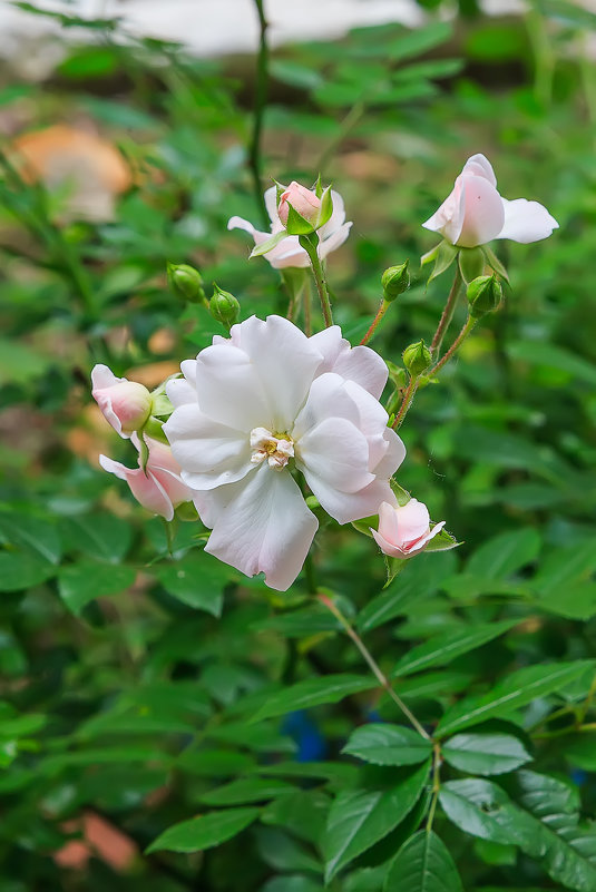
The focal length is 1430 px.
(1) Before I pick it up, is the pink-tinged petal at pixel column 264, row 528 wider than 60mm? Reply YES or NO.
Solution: NO
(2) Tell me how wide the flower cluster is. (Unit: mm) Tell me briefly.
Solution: 109mm wide.
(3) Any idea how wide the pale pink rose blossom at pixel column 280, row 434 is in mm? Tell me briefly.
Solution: Probably around 58mm.
